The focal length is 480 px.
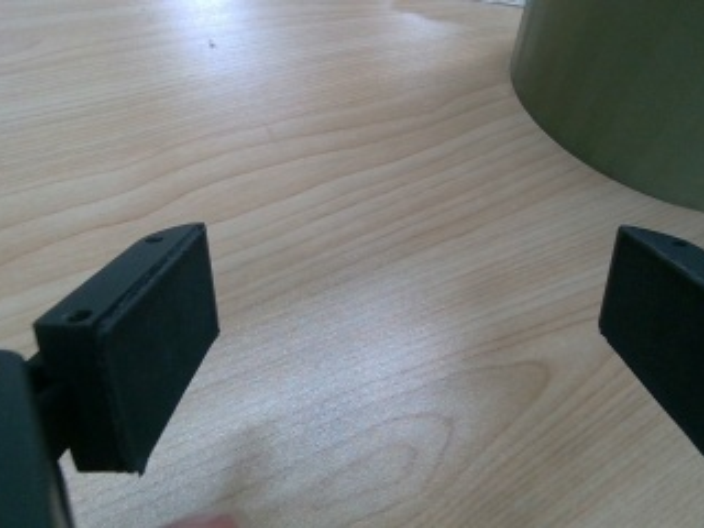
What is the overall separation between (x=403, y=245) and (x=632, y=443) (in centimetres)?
9.4

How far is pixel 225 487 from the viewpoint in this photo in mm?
122

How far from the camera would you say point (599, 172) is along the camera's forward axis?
20.1 centimetres

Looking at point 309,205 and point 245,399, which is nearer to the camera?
point 245,399

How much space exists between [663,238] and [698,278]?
0.054 feet

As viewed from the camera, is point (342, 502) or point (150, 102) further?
point (150, 102)

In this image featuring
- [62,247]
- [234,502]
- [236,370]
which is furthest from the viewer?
[62,247]

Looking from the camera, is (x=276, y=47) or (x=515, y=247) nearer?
(x=515, y=247)

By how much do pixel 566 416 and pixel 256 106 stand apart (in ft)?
0.568

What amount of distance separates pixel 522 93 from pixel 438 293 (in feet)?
0.413

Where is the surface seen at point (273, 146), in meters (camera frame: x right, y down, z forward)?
(-0.032, -0.048, 0.198)

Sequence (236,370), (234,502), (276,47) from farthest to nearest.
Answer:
(276,47) → (236,370) → (234,502)

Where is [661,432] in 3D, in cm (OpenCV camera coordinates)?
(9.1, 5.0, 13.4)

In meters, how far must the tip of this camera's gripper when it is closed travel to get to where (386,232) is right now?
0.068

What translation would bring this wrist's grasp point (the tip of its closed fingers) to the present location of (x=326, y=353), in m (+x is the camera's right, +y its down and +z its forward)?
(-0.019, 0.031, 0.038)

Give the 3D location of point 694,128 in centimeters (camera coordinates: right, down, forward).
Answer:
(12.6, -5.0, 16.7)

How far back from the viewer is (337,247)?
0.554 ft

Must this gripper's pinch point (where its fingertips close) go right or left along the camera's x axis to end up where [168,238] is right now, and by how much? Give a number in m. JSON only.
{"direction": "left", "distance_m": 0.046}

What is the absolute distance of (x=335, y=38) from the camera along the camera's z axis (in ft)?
0.824

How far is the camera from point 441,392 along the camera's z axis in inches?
5.48

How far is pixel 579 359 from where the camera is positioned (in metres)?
0.147

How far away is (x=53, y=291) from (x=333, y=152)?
0.361ft

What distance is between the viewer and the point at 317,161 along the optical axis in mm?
195

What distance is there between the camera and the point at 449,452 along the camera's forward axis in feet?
0.424

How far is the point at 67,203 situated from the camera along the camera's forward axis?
0.174 meters

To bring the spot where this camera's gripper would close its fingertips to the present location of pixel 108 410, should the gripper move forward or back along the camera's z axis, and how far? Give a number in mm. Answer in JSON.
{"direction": "back", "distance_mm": 39}

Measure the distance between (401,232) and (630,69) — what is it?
0.341 feet
